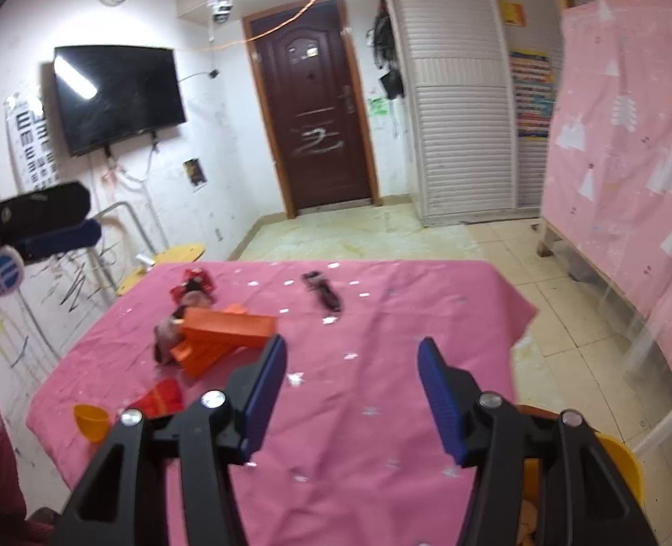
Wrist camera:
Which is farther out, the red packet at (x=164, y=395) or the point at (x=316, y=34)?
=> the point at (x=316, y=34)
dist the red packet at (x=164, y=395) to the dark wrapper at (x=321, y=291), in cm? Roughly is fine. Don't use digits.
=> nineteen centimetres
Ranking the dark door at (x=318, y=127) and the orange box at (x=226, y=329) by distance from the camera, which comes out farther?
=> the dark door
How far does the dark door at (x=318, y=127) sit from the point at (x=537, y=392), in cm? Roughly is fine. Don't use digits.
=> two hundred forty-nine centimetres
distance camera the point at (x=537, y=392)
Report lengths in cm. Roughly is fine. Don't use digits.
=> eighty-two centimetres
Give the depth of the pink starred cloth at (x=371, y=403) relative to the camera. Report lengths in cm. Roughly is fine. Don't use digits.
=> twenty centimetres
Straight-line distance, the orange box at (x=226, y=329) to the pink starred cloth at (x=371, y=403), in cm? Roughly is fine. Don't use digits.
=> fourteen centimetres
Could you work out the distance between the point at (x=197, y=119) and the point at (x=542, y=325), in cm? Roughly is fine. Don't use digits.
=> two hundred forty-seven centimetres
